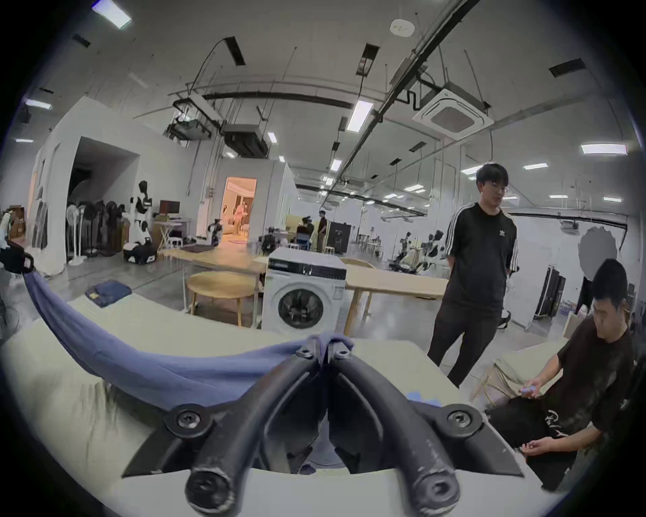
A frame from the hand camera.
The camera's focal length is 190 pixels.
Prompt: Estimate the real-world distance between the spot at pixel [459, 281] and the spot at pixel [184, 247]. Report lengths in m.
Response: 2.177m

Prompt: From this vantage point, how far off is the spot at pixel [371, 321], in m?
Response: 2.571m

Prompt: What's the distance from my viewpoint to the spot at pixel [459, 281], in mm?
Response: 922mm

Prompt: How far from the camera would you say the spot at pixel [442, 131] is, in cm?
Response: 248.5cm

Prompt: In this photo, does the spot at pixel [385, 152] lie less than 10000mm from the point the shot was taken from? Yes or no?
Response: yes

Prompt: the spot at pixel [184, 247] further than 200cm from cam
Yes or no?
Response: no

